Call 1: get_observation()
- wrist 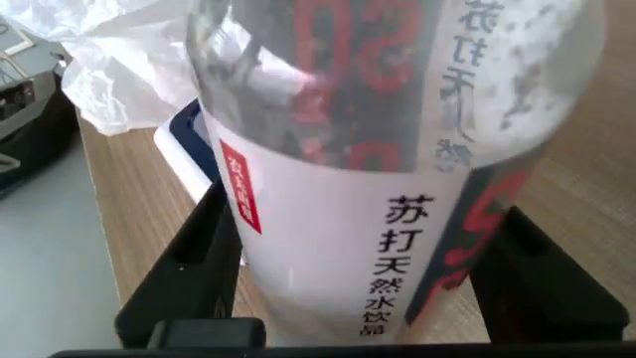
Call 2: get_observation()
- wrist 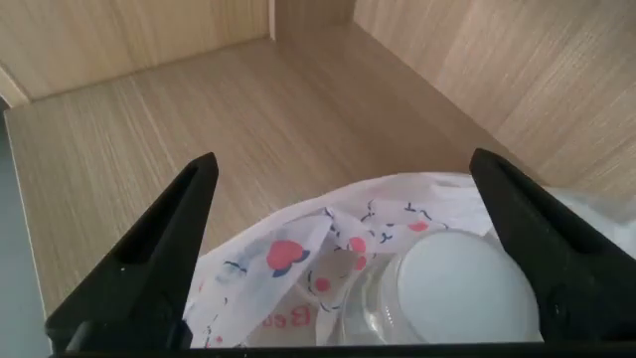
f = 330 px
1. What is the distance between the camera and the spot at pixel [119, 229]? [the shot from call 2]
About 25.6 centimeters.
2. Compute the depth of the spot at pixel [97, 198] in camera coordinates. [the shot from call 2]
About 26.9 centimeters.
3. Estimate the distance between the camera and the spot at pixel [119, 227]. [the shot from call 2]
About 25.6 centimeters.
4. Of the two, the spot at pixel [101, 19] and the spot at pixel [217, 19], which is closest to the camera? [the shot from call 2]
The spot at pixel [101, 19].
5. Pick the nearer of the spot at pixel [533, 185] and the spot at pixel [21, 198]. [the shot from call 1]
The spot at pixel [533, 185].
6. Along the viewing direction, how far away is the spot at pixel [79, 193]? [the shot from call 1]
About 122.2 centimeters.
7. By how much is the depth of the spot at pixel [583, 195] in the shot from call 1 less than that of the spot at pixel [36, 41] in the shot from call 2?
13.2 centimeters.
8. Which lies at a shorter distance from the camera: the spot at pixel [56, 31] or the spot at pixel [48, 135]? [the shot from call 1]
The spot at pixel [56, 31].
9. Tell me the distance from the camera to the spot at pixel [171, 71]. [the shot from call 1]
About 26.8 centimeters.
